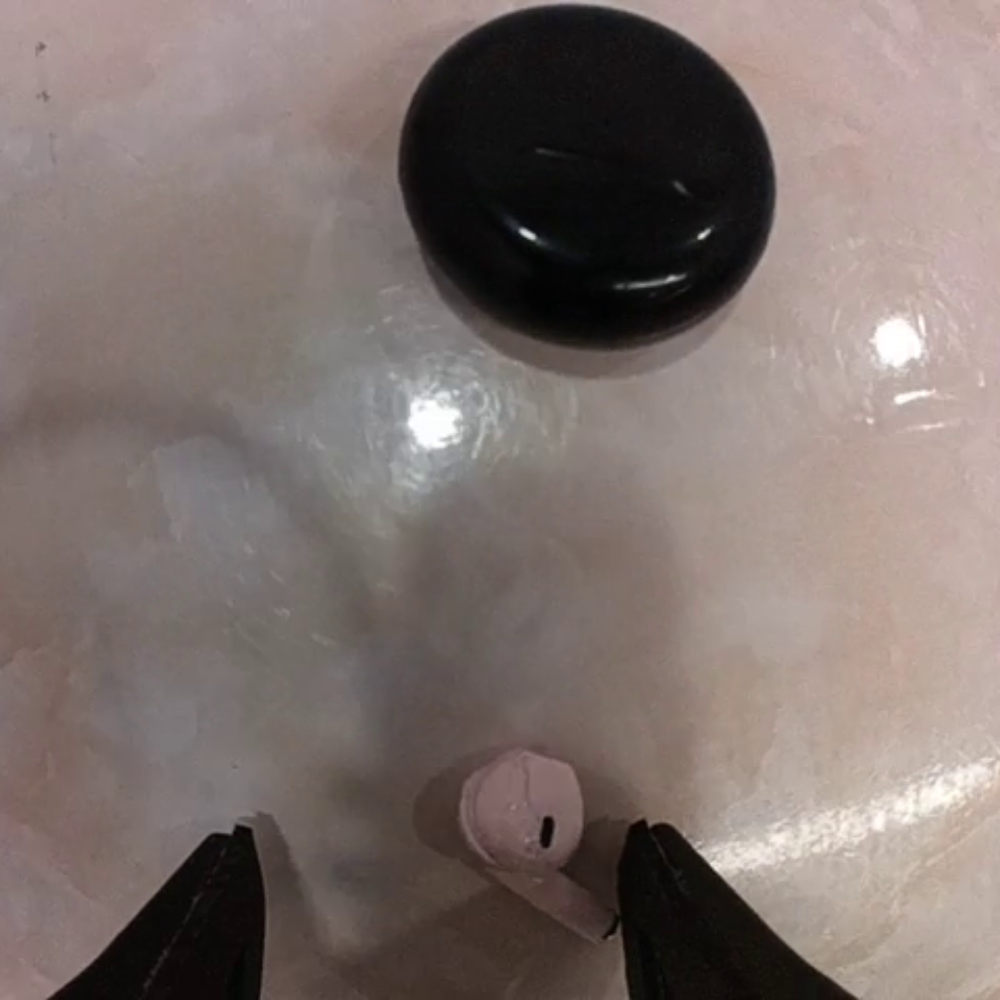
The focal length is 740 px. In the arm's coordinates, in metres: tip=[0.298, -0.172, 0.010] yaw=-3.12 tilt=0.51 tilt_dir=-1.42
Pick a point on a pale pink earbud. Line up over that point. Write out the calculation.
Pale pink earbud: at (515, 809)
Spot straight below the gripper: (440, 853)
Offset right in the image ≈ 0.011 m
Offset up in the image ≈ 0.010 m
Image right, in the arm's axes = (cos(yaw), sin(yaw)) = (cos(-3.12), sin(-3.12)) = (-1.000, -0.022)
Image up, in the arm's axes = (-sin(yaw), cos(yaw)) = (0.022, -1.000)
Move = offset right * image right + offset up * image up = 0.011 * (-1.000, -0.022) + 0.010 * (0.022, -1.000) = (-0.011, -0.010) m
New position = tip + move = (0.298, -0.172) + (-0.011, -0.010) = (0.287, -0.182) m
Distance to move = sqrt((-0.011)^2 + (-0.010)^2) = 0.015 m
Lined up before the move (within 0.02 m)? 0.015 < 0.02, so yes
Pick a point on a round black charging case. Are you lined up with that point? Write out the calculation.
Round black charging case: at (588, 167)
Spot straight below the gripper: (440, 853)
Offset right in the image ≈ 0.022 m
Offset up in the image ≈ 0.090 m
Image right, in the arm's axes = (cos(yaw), sin(yaw)) = (cos(-3.12), sin(-3.12)) = (-1.000, -0.022)
Image up, in the arm's axes = (-sin(yaw), cos(yaw)) = (0.022, -1.000)
Move = offset right * image right + offset up * image up = 0.022 * (-1.000, -0.022) + 0.090 * (0.022, -1.000) = (-0.020, -0.090) m
New position = tip + move = (0.298, -0.172) + (-0.020, -0.090) = (0.278, -0.262) m
Distance to move = sqrt((-0.020)^2 + (-0.090)^2) = 0.092 m
Lined up (within 0.02 m)? 0.092 >= 0.02, so no
